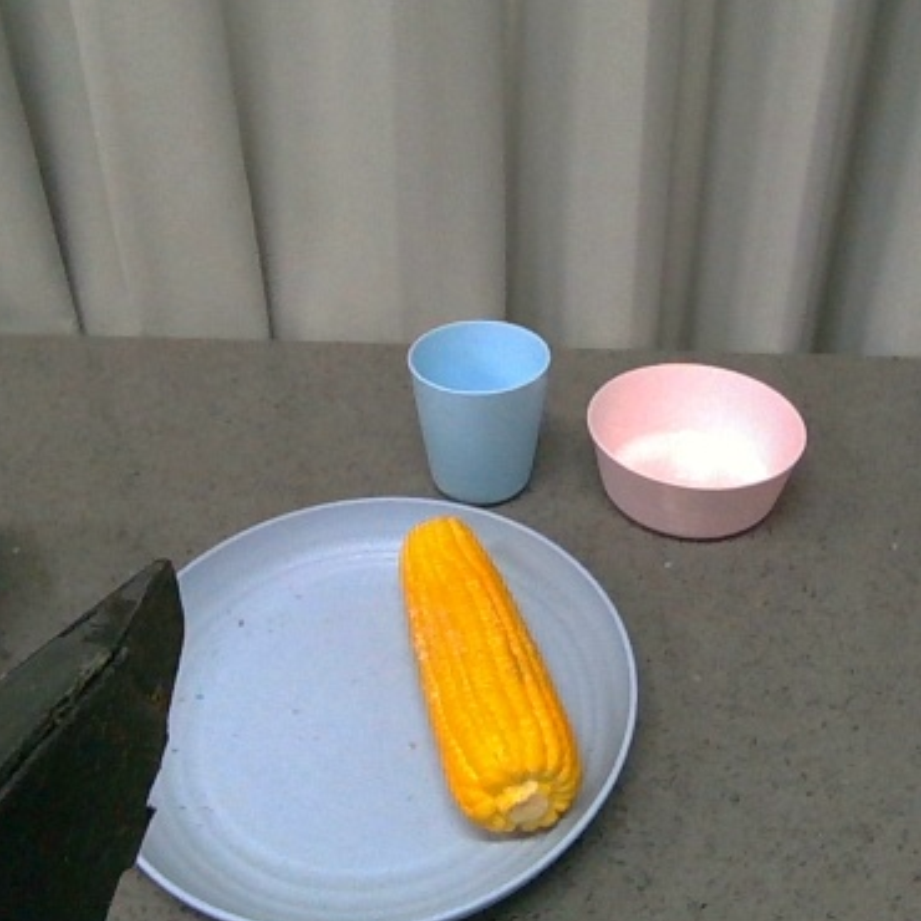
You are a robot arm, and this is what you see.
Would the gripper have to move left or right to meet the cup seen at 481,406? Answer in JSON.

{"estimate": "left"}

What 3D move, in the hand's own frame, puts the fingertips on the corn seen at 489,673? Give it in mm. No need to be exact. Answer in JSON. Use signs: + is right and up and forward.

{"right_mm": -9, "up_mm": -230, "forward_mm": 200}

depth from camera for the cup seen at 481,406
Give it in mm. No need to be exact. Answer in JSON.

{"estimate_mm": 513}

